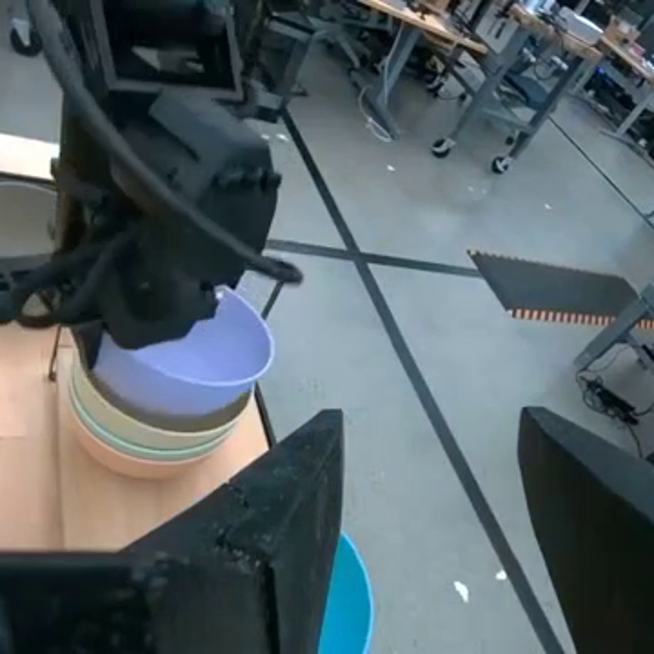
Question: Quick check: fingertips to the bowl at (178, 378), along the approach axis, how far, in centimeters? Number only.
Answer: 30.0

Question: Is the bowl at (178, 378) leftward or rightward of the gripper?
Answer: left

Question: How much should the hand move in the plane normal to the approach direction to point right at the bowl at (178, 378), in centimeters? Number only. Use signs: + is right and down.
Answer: [-15.6, 13.1]

